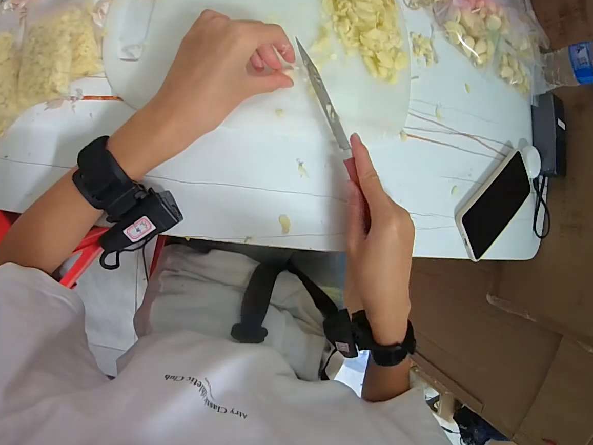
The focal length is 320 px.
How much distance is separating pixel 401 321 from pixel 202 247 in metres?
0.263

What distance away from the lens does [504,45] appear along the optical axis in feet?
1.086

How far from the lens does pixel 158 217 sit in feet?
0.741

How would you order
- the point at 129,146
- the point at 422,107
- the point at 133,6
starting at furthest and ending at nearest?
the point at 422,107 → the point at 133,6 → the point at 129,146

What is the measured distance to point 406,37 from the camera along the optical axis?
0.988 feet

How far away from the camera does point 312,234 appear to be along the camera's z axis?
0.305 meters

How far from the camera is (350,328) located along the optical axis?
1.041ft

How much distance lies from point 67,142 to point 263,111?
189 mm

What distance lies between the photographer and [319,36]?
27.3 centimetres

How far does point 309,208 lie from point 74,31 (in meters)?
0.275

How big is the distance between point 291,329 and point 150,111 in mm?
290

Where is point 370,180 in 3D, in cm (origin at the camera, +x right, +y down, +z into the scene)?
(6.3, -3.5, 26.0)

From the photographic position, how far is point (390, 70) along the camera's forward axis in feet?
0.964

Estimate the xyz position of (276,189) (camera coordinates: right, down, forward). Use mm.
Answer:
(-18, -30, 288)

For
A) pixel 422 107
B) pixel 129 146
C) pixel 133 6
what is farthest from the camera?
pixel 422 107

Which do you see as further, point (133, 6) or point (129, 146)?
point (133, 6)

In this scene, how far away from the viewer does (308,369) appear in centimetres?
37.1

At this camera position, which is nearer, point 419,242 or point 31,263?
point 31,263

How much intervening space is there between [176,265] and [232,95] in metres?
0.264

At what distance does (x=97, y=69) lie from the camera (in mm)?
216

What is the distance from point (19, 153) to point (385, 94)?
381 mm

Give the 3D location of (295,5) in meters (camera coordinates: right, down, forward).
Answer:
(0.007, -0.216, 0.262)
